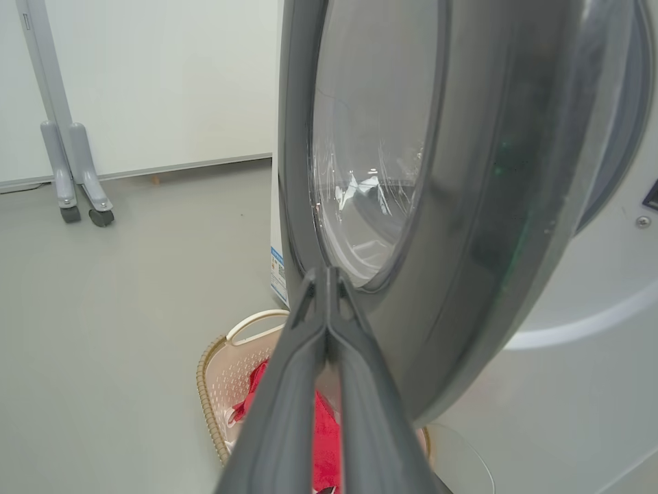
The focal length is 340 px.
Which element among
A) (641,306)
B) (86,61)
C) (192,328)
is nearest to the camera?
(641,306)

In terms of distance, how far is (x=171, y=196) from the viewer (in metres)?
1.150

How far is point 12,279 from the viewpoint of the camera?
740mm

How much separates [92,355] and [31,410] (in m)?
0.126

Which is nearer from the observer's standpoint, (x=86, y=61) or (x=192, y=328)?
(x=192, y=328)

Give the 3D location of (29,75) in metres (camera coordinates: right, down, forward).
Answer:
(-0.748, -0.430, 0.804)

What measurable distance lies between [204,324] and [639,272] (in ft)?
2.243

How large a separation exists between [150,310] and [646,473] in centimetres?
80.1

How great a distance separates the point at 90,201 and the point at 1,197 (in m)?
0.306

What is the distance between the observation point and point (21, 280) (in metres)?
0.744

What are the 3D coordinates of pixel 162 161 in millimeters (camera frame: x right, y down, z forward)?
(-523, -266, 1043)

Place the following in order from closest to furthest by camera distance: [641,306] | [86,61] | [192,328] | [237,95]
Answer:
[641,306]
[192,328]
[86,61]
[237,95]

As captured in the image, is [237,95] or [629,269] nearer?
[629,269]

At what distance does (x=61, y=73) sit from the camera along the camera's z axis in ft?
2.723

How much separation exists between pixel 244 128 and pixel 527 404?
110.7 centimetres

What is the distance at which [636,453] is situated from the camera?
0.897 feet

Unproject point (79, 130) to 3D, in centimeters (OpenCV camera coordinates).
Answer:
(-67.4, -31.4, 88.0)

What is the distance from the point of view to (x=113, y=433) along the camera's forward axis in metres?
0.469

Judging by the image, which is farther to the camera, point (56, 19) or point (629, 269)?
point (56, 19)

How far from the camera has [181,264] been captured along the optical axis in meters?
0.868

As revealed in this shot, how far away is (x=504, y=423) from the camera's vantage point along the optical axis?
37.1 centimetres

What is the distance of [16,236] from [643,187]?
129.4cm

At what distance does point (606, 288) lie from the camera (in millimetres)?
285
